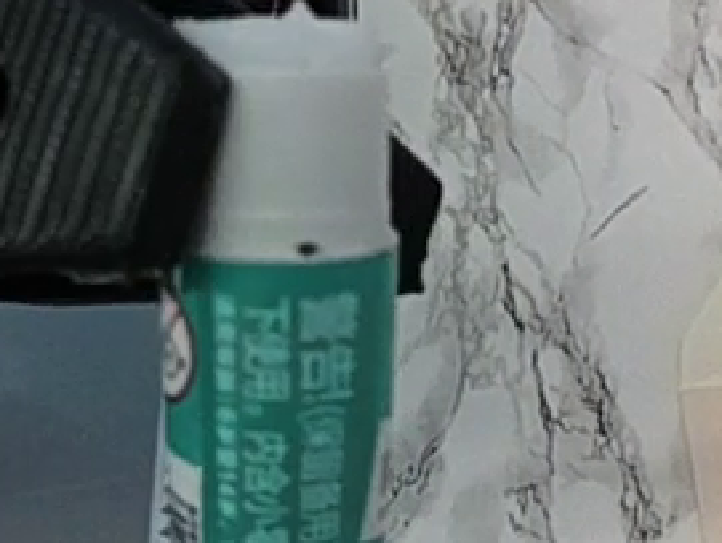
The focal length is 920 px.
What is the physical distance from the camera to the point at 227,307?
0.065m

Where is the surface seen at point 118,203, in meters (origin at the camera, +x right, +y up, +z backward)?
(-0.016, 0.004, -0.059)

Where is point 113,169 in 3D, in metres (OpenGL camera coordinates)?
(-0.016, 0.007, -0.059)

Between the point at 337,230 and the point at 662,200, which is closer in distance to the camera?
the point at 337,230

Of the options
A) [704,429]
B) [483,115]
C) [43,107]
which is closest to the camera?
[43,107]

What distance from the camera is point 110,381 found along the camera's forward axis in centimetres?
49.8

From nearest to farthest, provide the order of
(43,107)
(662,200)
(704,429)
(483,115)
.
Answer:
(43,107) → (704,429) → (662,200) → (483,115)

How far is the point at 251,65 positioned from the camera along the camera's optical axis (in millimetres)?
62

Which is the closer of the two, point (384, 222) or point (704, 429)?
point (384, 222)

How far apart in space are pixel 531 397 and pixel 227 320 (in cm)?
28.0

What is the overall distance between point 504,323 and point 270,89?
0.975ft

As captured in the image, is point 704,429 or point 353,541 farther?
point 704,429

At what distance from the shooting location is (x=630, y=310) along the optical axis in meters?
0.320

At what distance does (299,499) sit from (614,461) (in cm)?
25.6

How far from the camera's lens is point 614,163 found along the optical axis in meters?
0.344

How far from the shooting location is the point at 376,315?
6.8 cm

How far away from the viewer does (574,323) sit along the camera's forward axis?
13.12 inches

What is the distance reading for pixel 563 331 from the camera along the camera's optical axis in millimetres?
334

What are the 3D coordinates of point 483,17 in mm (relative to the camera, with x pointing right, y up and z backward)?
(59, 117, -417)

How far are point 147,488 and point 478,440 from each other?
0.620 ft

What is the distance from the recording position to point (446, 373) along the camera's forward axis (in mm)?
360

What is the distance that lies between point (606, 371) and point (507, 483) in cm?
5.3

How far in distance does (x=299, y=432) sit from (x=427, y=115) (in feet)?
1.179
